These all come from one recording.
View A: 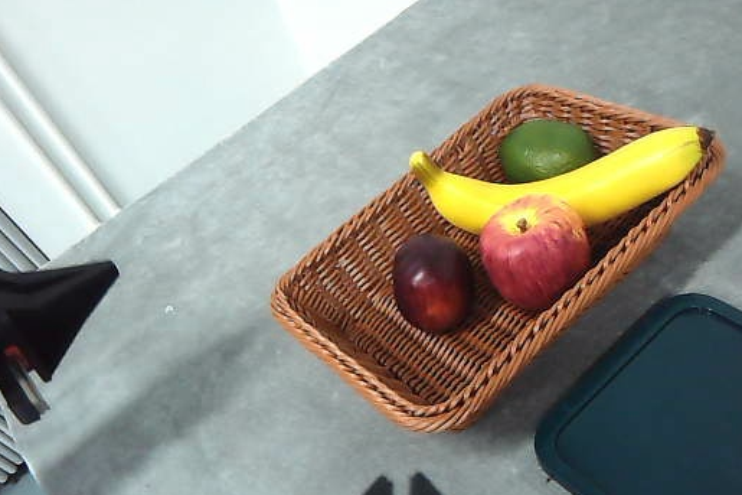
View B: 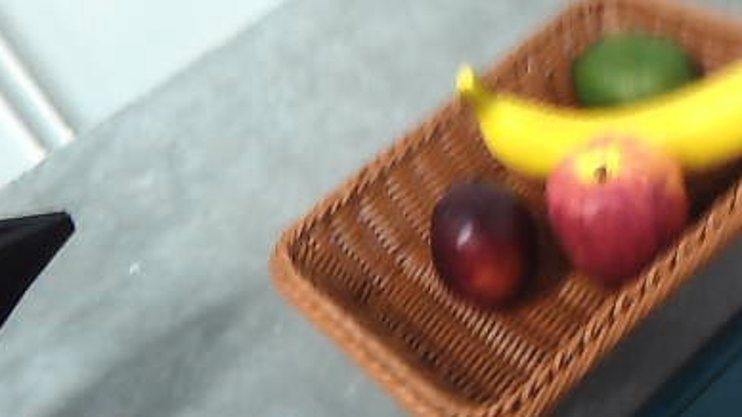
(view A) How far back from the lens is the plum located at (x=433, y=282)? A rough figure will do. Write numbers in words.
forty-three centimetres
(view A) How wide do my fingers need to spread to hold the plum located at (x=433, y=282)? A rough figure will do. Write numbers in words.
five centimetres
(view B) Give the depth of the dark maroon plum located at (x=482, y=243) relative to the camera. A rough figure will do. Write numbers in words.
forty-three centimetres
